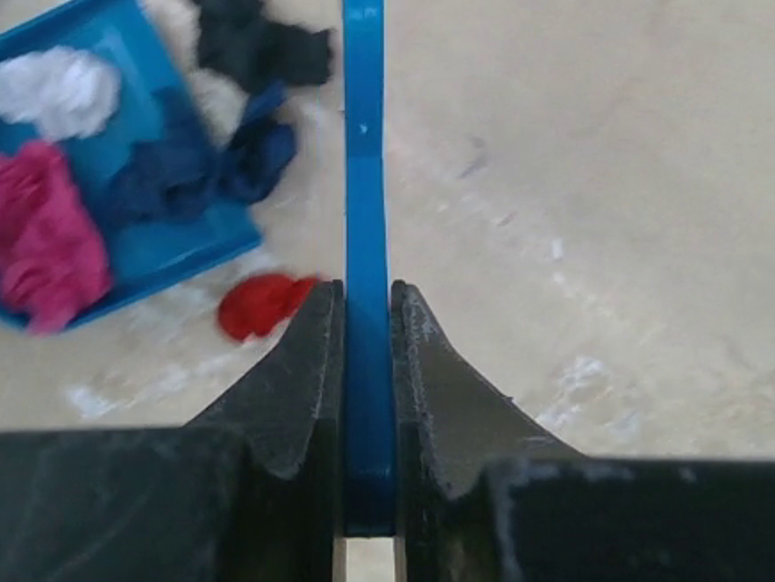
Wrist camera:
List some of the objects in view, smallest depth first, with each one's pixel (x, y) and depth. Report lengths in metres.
1. navy blue cloth: [176, 177]; 0.324 m
2. red cloth: [260, 303]; 0.337 m

